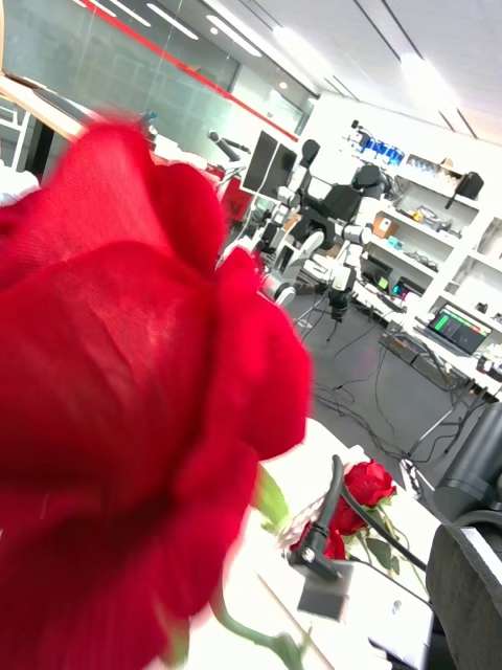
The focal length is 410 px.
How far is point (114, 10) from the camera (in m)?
4.478
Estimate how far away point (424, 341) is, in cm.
273.9
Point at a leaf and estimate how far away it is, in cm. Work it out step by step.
Location: (382, 552)
Edge pixels: (370, 537), (391, 562)
Apparent size = sqrt((391 - 370)^2 + (562 - 537)^2) = 33 px
Actual size ≈ 4.7 cm
Distance = focal length * actual size / apparent size = 410 * 4.7 / 33 = 58.4 cm
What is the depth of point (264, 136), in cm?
309.1
